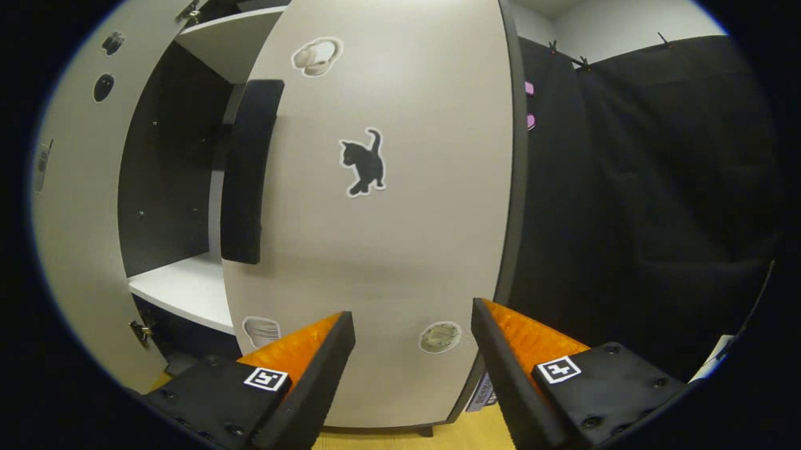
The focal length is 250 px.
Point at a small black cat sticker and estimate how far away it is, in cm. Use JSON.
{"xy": [361, 158], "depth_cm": 19.9}
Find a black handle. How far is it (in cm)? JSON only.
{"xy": [262, 92], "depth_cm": 14.8}
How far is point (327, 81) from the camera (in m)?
0.190
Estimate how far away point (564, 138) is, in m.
0.810
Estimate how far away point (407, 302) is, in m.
0.213
